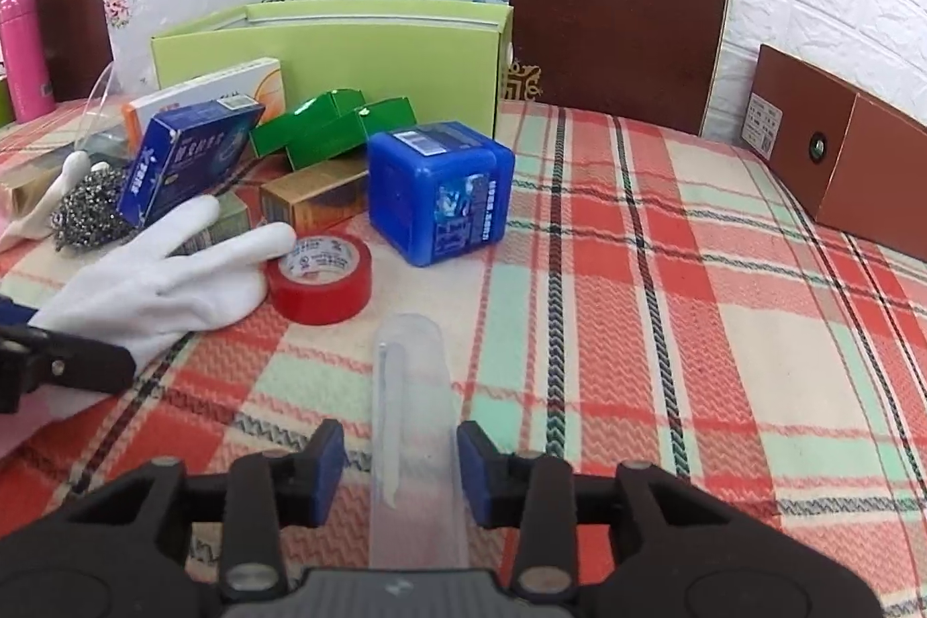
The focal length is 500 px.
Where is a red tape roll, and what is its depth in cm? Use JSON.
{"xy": [323, 281], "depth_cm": 20.8}
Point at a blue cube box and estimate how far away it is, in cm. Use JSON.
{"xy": [438, 179], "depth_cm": 21.5}
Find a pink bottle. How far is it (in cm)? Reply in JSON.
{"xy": [28, 42], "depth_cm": 45.8}
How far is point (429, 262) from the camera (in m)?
0.24
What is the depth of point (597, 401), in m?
0.18
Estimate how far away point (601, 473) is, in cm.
15.6
